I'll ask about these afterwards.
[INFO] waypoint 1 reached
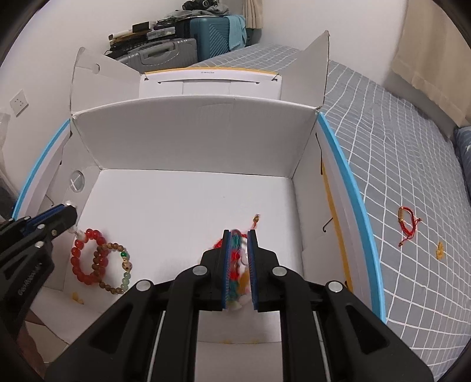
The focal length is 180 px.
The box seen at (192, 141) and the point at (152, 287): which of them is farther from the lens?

The box seen at (192, 141)

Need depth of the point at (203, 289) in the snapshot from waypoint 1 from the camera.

67 mm

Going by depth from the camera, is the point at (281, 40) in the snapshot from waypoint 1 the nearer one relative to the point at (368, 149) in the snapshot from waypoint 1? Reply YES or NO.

NO

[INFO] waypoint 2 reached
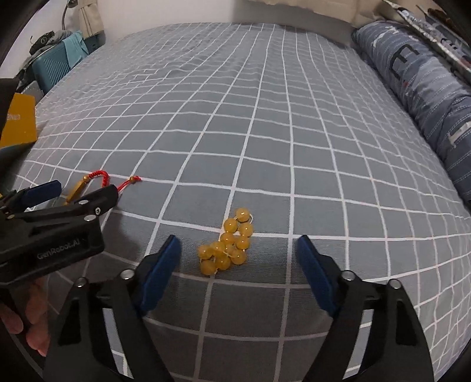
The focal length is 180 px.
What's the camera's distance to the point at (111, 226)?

119 mm

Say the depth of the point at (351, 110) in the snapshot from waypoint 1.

497 mm

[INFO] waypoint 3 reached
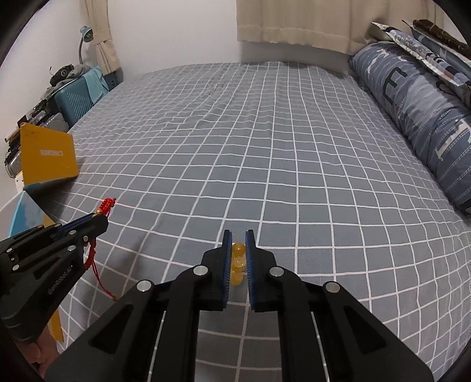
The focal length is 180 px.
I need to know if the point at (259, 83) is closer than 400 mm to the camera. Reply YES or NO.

NO

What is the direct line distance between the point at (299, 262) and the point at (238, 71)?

845 mm

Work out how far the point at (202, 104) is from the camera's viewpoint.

545 mm

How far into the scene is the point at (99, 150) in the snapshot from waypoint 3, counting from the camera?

410 mm

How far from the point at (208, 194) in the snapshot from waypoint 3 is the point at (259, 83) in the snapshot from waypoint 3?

584 mm

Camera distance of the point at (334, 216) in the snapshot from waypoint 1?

137 mm

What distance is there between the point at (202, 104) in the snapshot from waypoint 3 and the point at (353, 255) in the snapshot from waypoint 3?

581 mm

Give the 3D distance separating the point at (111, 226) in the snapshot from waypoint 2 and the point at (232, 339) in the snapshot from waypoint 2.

124 mm

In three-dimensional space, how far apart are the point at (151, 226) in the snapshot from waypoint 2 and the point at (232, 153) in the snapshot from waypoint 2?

102 mm

